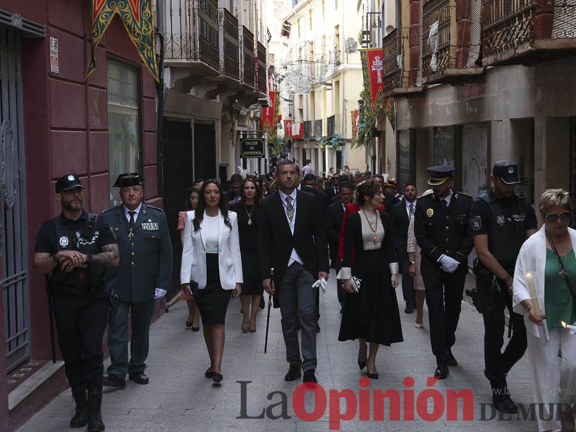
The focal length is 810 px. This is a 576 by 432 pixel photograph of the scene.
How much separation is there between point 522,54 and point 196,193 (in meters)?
4.50

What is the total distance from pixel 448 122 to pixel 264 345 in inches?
385

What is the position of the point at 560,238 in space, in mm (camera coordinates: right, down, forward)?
(1968, 166, 5855)

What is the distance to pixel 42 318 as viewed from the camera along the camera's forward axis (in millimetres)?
7601

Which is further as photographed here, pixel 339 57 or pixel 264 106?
pixel 339 57

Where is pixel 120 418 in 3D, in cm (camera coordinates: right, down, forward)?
(-138, 166, 665)

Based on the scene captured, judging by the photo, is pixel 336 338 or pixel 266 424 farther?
pixel 336 338

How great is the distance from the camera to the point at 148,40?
9816 mm

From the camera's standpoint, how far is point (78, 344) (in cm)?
630

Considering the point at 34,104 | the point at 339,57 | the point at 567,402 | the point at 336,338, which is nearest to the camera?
the point at 567,402

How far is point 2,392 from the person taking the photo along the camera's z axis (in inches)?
236

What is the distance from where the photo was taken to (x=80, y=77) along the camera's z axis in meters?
8.47

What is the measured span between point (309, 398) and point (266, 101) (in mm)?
26721

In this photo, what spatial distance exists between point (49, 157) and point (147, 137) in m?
4.38

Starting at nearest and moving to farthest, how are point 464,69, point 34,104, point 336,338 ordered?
point 34,104 < point 336,338 < point 464,69

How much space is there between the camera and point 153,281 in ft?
25.7

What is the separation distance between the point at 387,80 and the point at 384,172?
6.43 m

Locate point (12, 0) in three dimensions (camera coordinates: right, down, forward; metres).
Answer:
(-2.30, -1.80, 6.80)

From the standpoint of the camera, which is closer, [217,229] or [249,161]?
[217,229]

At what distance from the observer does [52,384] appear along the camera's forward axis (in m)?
7.23

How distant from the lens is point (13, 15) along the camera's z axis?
22.2 feet

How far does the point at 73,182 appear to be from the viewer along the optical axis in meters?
6.17

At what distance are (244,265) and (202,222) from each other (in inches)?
107
